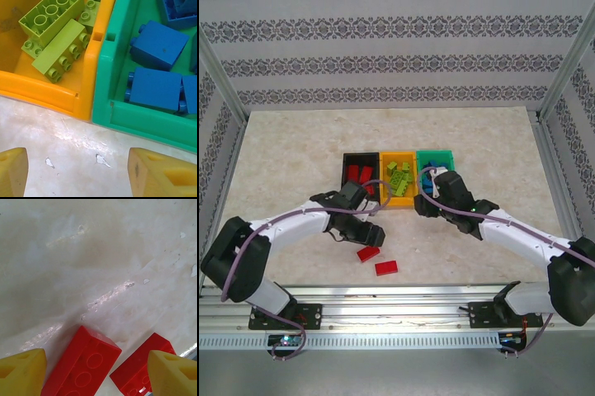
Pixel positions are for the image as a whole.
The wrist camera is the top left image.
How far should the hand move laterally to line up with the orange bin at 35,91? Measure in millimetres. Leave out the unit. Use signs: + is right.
-38

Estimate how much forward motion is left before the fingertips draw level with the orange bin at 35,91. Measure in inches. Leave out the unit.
3.8

